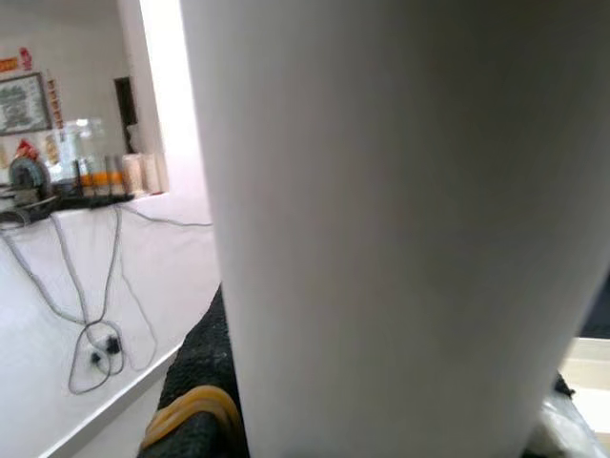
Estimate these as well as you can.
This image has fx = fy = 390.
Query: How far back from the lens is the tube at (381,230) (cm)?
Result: Approximately 4.5 centimetres
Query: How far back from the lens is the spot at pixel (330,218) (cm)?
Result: Approximately 4.6 centimetres
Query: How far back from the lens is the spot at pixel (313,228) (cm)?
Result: Approximately 4.7 centimetres
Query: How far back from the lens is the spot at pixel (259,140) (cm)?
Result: Approximately 4.6 centimetres
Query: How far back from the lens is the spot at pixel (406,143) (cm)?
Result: Approximately 4.2 centimetres
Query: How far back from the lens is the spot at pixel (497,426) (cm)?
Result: Approximately 5.3 centimetres
